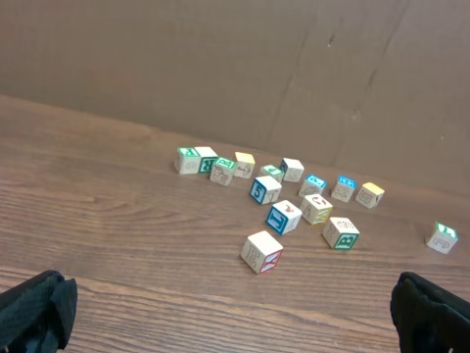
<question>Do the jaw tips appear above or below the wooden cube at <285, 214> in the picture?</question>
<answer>below</answer>
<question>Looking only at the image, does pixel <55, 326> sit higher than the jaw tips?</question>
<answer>no</answer>
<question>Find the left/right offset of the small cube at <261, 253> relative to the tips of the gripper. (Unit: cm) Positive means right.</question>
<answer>4.2</answer>
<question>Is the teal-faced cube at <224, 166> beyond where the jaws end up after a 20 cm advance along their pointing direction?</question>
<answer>yes</answer>
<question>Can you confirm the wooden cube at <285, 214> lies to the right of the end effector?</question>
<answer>yes</answer>
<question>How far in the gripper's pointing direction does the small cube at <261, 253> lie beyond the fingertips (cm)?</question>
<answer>19.5</answer>
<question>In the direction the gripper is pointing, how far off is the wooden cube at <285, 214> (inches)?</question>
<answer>10.8</answer>
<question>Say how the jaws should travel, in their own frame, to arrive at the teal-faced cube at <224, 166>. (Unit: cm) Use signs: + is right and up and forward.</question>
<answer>0.4, -12.4, 36.7</answer>
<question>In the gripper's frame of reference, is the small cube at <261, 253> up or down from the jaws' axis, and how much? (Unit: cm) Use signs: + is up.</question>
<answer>-14.7</answer>
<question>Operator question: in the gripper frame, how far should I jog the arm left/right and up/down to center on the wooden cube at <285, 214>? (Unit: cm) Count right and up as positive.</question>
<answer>8.1, -15.0</answer>
